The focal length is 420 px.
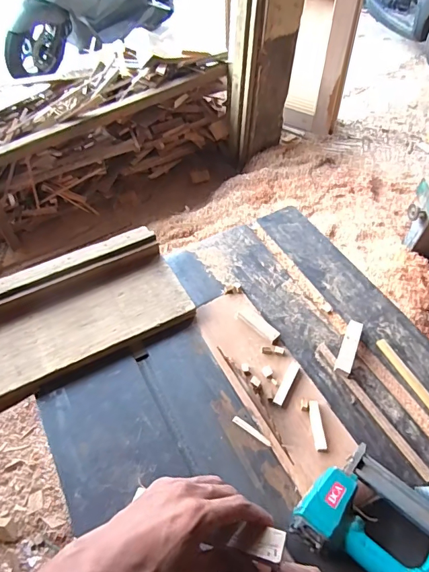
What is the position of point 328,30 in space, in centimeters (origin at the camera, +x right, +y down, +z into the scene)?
(64.9, -145.3, 236.7)

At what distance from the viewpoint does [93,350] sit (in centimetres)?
78.6

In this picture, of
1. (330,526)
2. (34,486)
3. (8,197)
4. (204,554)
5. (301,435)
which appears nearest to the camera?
(204,554)

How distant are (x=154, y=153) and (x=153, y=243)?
1409mm

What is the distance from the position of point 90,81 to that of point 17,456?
153.8cm

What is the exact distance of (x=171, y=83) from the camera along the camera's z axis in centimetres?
205.4

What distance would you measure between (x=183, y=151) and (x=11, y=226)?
972 mm

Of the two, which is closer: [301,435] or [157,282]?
[301,435]

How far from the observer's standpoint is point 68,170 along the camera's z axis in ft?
6.370

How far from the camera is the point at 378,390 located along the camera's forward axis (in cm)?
75.8

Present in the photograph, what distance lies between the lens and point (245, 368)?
77.6 centimetres

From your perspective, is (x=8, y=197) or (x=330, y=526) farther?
(x=8, y=197)

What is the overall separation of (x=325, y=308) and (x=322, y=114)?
7.110ft

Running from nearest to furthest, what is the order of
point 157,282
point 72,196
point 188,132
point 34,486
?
1. point 157,282
2. point 34,486
3. point 72,196
4. point 188,132

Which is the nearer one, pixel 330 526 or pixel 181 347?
pixel 330 526

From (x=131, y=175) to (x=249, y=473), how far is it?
1786 millimetres

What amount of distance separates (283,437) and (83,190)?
169.2 centimetres

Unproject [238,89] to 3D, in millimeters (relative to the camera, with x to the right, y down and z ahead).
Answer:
(120, -990, 2092)

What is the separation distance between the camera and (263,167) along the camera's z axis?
7.481ft

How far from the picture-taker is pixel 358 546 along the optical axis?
1.879ft

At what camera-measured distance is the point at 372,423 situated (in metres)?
0.720

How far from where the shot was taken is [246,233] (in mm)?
1016

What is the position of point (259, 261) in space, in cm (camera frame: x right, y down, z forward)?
(10.3, -5.6, 95.5)
